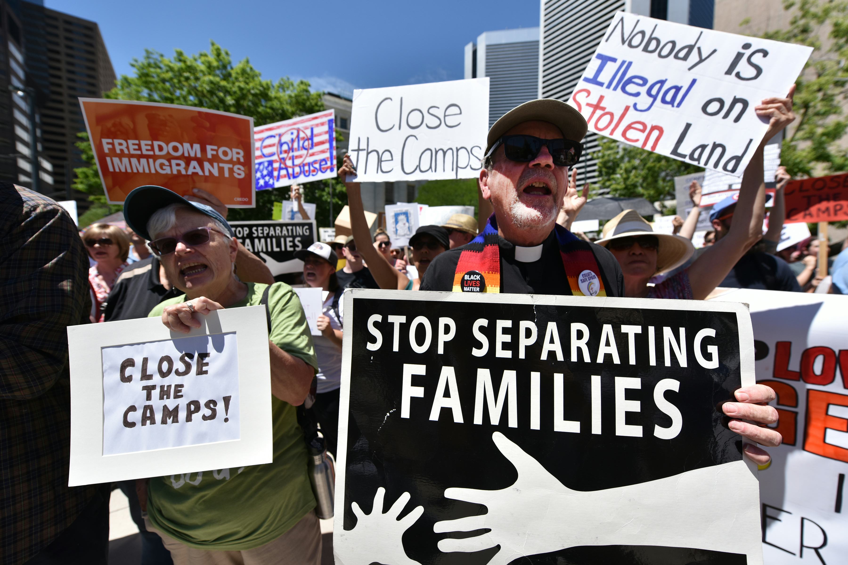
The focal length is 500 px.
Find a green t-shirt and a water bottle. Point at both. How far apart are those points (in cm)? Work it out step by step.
Green t-shirt: pixel (254, 486), depth ≈ 94.7 cm
Water bottle: pixel (321, 478), depth ≈ 102.1 cm
Difference in the image plane ≈ 11.2 cm
Depth difference = 102.1 − 94.7 = 7.4 cm
Straight-line distance = √(difference in the image plane² + depth difference²) = √(11.2² + 7.4²) = 13.4 cm
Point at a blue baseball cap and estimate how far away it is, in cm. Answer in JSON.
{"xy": [158, 202], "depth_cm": 98.3}
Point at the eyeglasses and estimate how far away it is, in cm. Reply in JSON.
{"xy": [534, 147], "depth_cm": 94.7}
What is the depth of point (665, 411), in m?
0.77
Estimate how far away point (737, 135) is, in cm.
130.5
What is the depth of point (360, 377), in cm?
83.3
